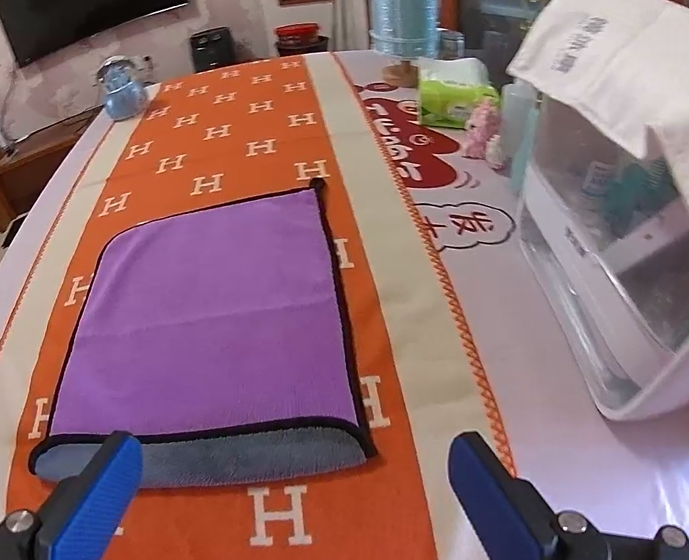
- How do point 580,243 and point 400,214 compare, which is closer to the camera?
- point 580,243
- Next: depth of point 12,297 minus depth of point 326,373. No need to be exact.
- ~0.09 meters
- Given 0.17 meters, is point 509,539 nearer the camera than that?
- yep
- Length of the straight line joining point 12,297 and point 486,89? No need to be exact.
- ~0.78 meters
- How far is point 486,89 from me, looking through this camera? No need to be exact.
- ~0.60 meters
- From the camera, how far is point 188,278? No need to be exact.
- ~0.42 meters
